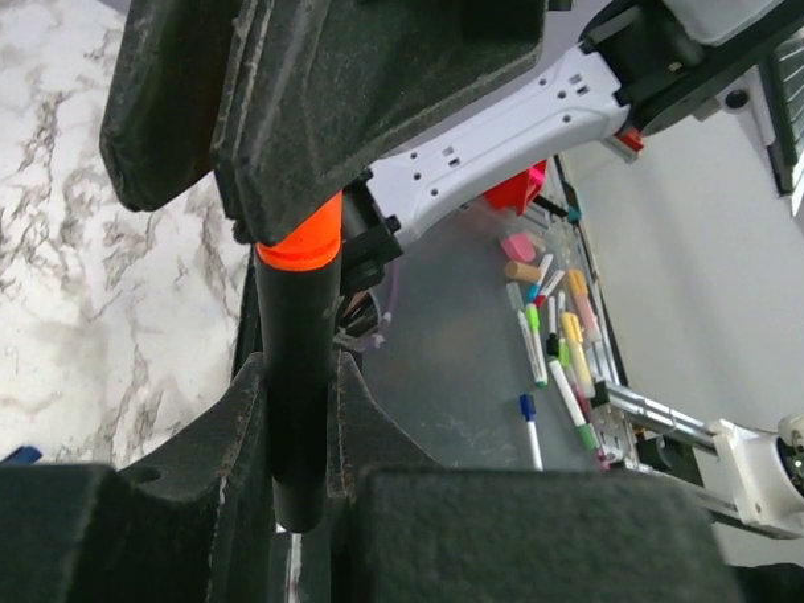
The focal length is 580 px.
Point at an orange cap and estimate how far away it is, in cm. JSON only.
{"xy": [307, 249], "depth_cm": 10.1}
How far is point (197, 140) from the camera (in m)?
0.09
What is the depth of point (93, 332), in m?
0.43
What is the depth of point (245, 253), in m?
0.55
